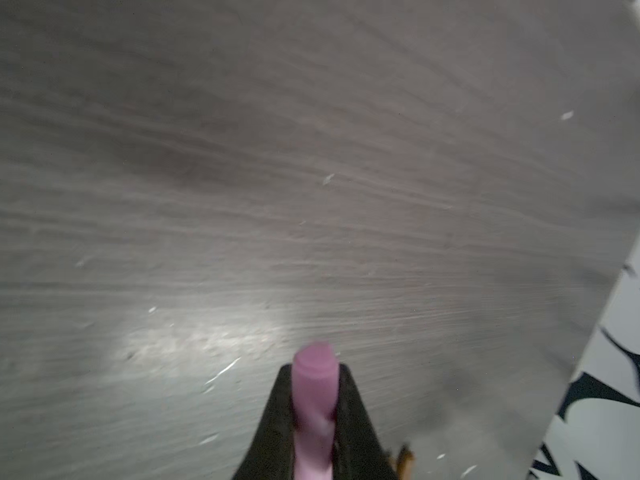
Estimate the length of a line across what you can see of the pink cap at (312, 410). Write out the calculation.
Actual span ≈ 1.1 cm
Edges: (294, 410), (335, 410)
Span in the image = 335 − 294 = 41 px
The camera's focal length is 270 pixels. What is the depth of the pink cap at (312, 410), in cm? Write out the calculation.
Distance = focal length × actual span / span in the image = 270 × 1.1 / 41 = 7.2 cm
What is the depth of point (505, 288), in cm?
29.6
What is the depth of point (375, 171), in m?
0.174
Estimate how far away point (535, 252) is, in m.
0.307
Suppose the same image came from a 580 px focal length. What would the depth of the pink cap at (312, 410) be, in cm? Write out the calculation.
Distance = focal length × actual span / span in the image = 580 × 1.1 / 41 = 15.6 cm
